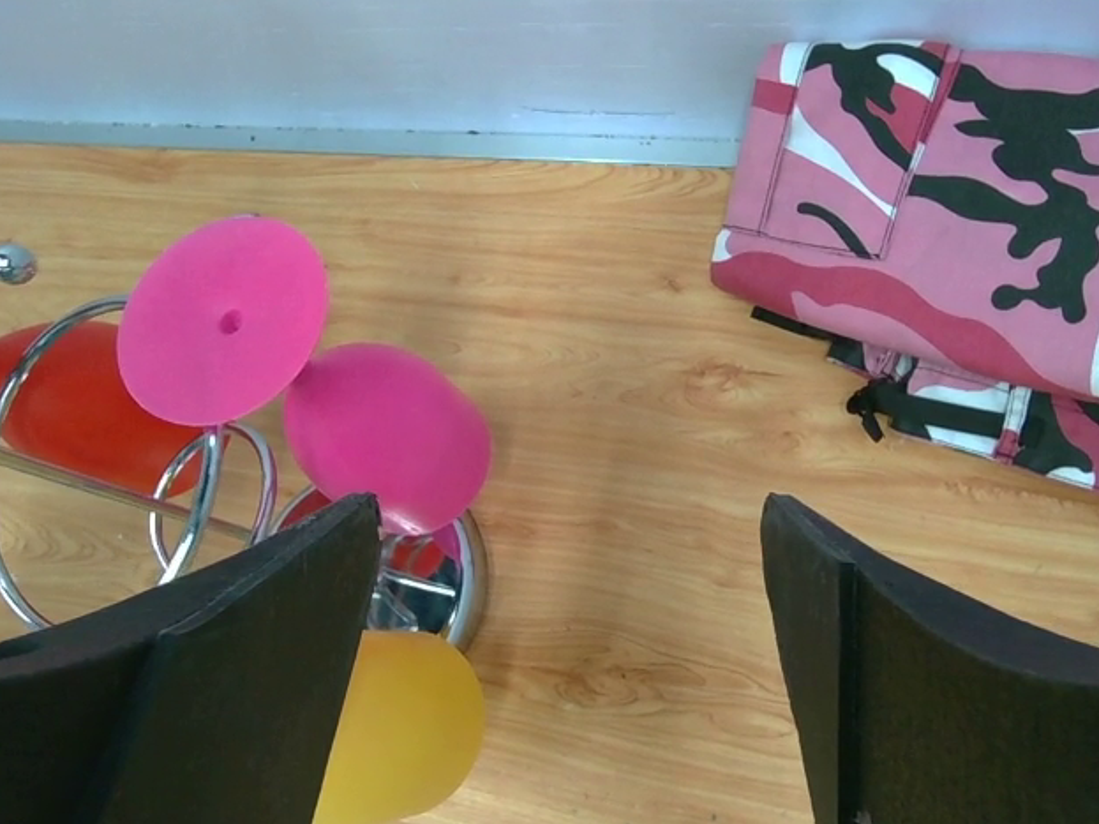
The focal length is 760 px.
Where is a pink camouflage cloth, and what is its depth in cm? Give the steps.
Position in the image: (1018, 219)
Edge pixels: (983, 456), (1054, 54)
Size in pixels = sqrt((1054 - 983)^2 + (456 - 54)^2) = 408 px
Real size: about 21.6 cm
Depth = focal length * real size / size in pixels = 760 * 21.6 / 408 = 40.2 cm
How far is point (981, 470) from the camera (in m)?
0.417
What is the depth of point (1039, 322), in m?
0.368
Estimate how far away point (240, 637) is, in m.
0.092
